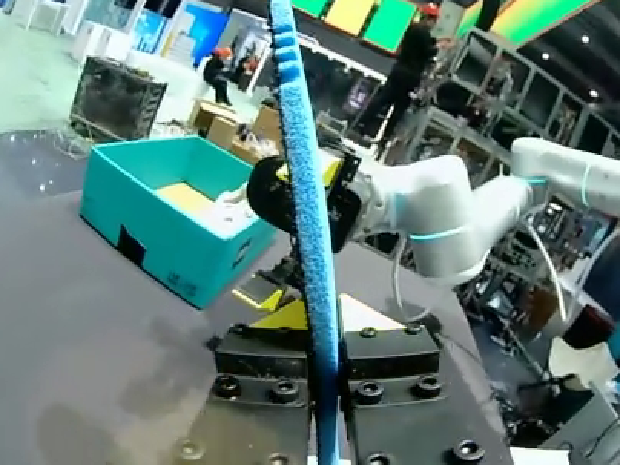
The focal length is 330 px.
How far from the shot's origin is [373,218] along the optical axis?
1.264 feet

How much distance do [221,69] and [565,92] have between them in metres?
5.27

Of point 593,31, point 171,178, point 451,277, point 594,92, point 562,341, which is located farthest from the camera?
point 594,92

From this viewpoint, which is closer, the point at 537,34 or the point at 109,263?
the point at 109,263

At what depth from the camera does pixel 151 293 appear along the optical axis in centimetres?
45.9

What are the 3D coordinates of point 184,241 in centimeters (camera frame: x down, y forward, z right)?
(1.8, 45.2, -18.3)

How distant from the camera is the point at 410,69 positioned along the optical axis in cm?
289.6

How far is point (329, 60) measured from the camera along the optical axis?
5.53 meters

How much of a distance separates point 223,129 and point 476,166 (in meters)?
2.19

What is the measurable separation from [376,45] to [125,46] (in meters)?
4.68

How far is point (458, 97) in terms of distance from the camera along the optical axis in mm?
2150

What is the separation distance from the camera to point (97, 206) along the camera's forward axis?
0.47 meters

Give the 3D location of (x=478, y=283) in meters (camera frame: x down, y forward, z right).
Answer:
(0.472, 2.457, 1.387)

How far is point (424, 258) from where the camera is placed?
43.7 centimetres

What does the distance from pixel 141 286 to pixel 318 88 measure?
5904 millimetres

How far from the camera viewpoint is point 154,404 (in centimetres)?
30.7

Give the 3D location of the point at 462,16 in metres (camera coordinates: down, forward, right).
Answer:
(-4.009, 4.618, 2.850)

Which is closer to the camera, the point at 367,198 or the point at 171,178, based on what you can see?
the point at 367,198

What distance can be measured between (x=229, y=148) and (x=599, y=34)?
574.5cm

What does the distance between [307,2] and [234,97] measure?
8.313 ft

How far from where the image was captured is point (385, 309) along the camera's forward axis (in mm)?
760

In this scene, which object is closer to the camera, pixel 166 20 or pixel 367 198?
pixel 367 198

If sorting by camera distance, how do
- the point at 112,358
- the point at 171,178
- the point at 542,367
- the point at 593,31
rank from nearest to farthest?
the point at 112,358 < the point at 171,178 < the point at 542,367 < the point at 593,31
